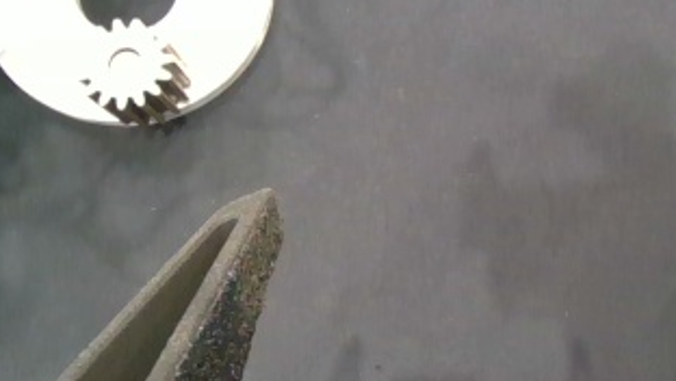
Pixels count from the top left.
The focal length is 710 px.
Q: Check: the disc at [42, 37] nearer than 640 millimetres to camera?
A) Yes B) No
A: A)
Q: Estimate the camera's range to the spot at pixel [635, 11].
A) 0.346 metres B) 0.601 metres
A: A)
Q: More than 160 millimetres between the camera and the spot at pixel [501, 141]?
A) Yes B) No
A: A)
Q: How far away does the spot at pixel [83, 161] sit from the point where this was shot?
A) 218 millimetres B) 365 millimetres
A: B)
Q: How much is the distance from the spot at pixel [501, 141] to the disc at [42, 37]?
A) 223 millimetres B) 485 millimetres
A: A)
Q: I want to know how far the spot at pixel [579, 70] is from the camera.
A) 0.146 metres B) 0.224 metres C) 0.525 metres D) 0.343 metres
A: D)
